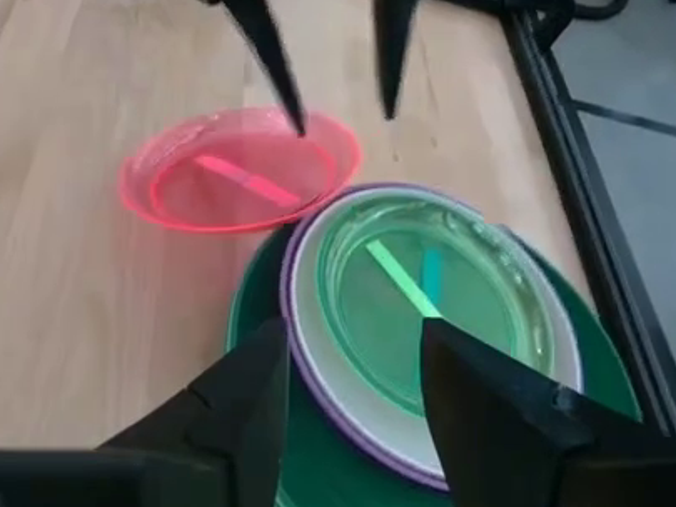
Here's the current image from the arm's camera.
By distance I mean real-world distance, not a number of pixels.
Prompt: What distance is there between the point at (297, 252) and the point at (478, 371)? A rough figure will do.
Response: Close to 221 mm.

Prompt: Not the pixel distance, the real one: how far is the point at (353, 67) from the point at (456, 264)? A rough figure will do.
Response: 236 mm

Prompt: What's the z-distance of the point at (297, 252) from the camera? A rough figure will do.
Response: Looks like 296 mm.

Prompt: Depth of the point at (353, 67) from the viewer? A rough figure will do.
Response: I'd estimate 499 mm.

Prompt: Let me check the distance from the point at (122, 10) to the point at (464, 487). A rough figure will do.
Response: approx 467 mm

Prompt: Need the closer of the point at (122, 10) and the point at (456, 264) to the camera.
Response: The point at (456, 264).

